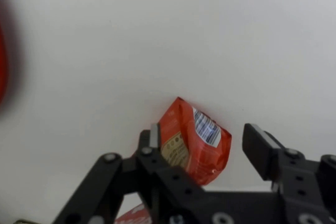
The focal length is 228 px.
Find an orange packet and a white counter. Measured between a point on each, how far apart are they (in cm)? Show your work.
Orange packet: at (206, 156), depth ≈ 19.5 cm
White counter: at (84, 93), depth ≈ 25.0 cm
Offset in the image plane ≈ 13.5 cm
Depth offset = 25.0 - 19.5 = 5.5 cm
Total distance = √(offset in the image plane² + depth offset²) = √(13.5² + 5.5²) = 14.6 cm
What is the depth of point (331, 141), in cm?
23.4
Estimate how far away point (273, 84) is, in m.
0.21
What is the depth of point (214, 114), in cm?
23.8
